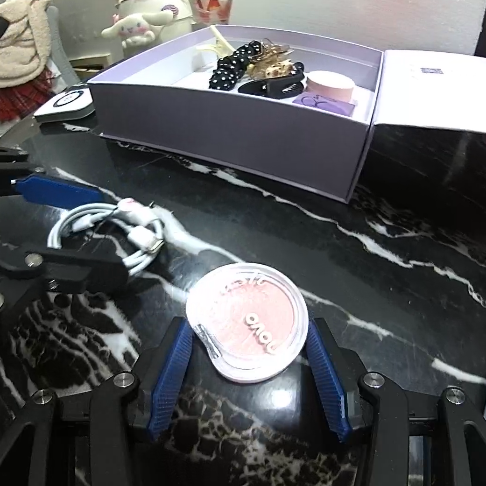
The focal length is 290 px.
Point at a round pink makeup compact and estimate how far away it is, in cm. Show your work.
Position in the image: (250, 320)
Edges: (205, 345), (298, 290)
Size in pixels = sqrt((298 - 205)**2 + (345 - 290)**2) = 108 px
Real size ~ 4.8 cm
Distance = focal length * real size / size in pixels = 290 * 4.8 / 108 = 12.9 cm
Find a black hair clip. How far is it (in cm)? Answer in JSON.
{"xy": [279, 88], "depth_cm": 24.2}
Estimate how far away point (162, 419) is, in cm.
7.3
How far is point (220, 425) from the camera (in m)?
0.103
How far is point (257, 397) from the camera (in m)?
0.110
